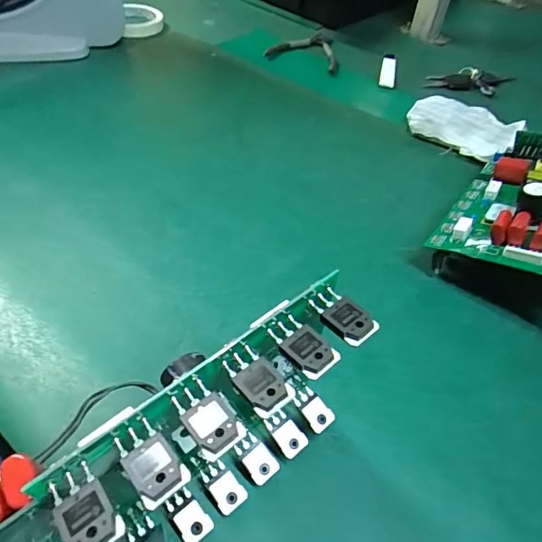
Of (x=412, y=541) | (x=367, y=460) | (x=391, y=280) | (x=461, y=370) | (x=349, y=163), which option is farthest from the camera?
(x=349, y=163)

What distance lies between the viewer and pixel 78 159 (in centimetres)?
46.5

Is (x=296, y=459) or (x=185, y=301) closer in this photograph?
(x=296, y=459)

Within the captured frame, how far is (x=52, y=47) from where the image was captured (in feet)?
1.93

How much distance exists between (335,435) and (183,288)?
0.16 meters

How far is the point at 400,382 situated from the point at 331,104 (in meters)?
0.40

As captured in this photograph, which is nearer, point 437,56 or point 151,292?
point 151,292

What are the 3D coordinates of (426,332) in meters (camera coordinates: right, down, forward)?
(0.124, 0.049, 0.348)

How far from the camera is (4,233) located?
0.39 meters

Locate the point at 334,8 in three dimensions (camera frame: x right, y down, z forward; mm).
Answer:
(121, -496, 826)

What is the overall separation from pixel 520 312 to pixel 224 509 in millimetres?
288

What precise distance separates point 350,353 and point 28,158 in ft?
1.26

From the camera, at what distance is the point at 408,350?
33.5cm

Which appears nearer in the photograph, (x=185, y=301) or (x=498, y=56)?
(x=185, y=301)

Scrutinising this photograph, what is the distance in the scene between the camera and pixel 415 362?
1.079 feet

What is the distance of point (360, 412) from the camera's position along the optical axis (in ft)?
0.98

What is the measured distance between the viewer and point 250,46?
68.8 cm

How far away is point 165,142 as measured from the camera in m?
0.51

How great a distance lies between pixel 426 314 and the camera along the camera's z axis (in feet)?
1.18

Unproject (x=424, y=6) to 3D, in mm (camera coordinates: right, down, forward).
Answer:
(269, -464, 768)

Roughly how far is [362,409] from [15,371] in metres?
0.23

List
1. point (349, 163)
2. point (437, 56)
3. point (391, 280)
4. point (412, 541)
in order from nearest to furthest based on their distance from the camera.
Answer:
point (412, 541) < point (391, 280) < point (349, 163) < point (437, 56)

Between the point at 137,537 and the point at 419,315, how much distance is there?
254 mm
